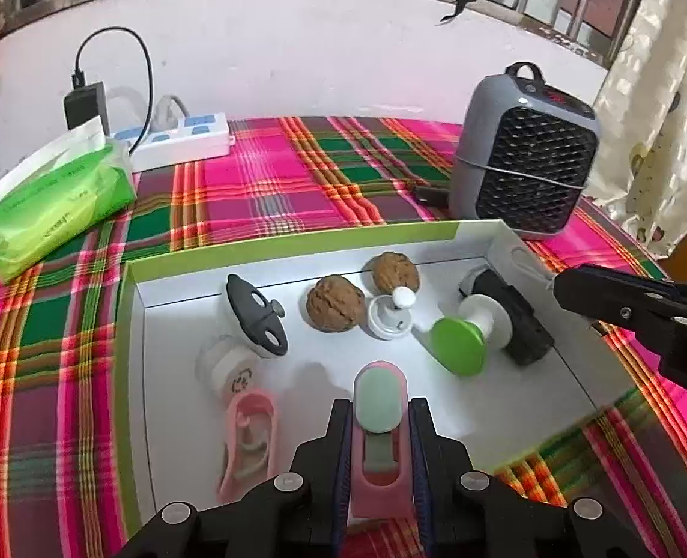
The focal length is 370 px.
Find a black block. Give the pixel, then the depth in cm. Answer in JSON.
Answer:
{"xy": [517, 318], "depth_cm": 19.2}

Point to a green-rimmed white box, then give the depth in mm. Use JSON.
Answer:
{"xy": [136, 340], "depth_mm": 163}

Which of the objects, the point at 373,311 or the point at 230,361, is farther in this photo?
the point at 373,311

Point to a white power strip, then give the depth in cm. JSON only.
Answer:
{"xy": [181, 139], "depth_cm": 32.0}

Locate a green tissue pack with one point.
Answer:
(55,202)

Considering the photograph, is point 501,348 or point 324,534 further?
point 501,348

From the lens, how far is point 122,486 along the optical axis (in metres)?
0.093

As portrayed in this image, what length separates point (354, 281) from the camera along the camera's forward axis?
225 millimetres

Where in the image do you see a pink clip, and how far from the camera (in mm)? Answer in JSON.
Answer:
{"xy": [248, 445], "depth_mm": 129}

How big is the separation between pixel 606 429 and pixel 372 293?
6.58 inches

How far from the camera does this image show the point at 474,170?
0.251 meters

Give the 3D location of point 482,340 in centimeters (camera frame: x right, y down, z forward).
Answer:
(6.6, 2.9, 16.7)

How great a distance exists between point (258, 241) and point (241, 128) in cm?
28.4

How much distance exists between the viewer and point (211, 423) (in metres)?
0.150

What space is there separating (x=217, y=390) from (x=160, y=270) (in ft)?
0.254

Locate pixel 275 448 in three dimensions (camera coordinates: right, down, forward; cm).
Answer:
(-2.7, 6.4, 12.9)

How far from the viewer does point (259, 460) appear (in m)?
0.126

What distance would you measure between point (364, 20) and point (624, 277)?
1.508ft

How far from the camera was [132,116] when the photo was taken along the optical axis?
40.6 cm

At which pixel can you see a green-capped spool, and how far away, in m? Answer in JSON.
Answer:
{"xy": [459, 343], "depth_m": 0.174}

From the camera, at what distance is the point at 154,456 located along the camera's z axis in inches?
5.19

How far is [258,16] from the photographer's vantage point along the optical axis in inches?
14.76

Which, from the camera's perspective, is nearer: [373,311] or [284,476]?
[284,476]
